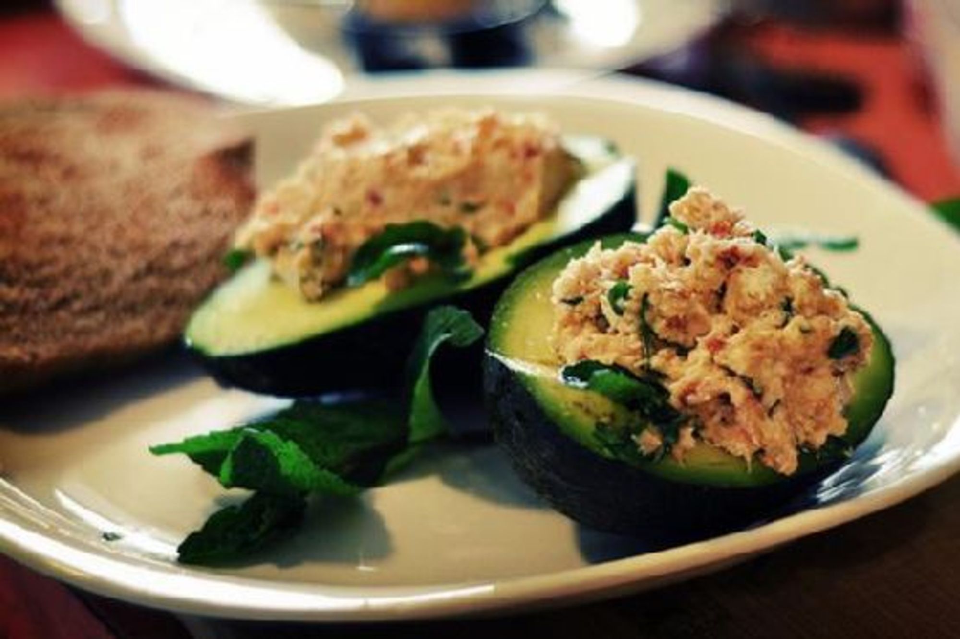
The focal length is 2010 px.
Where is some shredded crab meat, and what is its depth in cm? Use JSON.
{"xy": [405, 190], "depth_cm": 42.2}
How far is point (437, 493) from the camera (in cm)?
40.1
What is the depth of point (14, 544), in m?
0.365
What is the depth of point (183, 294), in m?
0.464
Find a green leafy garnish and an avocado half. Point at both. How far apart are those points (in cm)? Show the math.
Green leafy garnish: pixel (317, 450), depth: about 40.0 cm
Avocado half: pixel (380, 317), depth: about 41.5 cm
Gap across the image: about 2.9 cm
Depth gap = 41.5 - 40.0 = 1.5 cm
Straight-line distance = sqrt(gap across the image^2 + depth gap^2) = sqrt(2.9^2 + 1.5^2) = 3.3 cm
